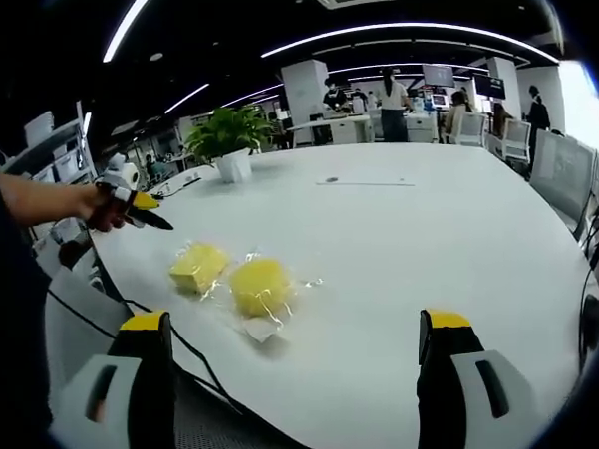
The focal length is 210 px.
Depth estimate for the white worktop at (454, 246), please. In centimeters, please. 27.1 cm
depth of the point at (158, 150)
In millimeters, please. 4859 mm
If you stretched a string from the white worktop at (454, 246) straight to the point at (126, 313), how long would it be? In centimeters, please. 59.7 cm
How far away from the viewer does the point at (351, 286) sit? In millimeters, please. 268 mm
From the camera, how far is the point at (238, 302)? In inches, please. 10.5 in
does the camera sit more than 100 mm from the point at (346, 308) yes
